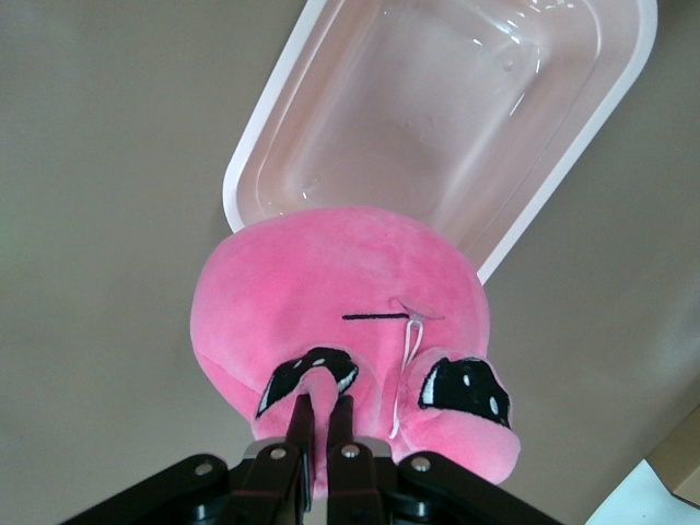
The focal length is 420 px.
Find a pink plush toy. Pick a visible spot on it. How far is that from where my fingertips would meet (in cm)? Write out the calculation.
Where the fingertips would meet: pixel (324, 418), depth ≈ 16.4 cm
Pink plush toy: pixel (329, 303), depth ≈ 19.9 cm
Ahead = object depth − fingertip depth = 19.9 − 16.4 = 3.5 cm
Right of the fingertips ≈ 0.0 cm
Down from the fingertips ≈ -4.1 cm
Distance = √(ahead² + right² + down²) = √(3.5² + 0.0² + (-4.1)²) = 5.4 cm
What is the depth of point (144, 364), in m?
0.57
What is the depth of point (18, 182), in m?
0.50
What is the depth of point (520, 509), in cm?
9.2
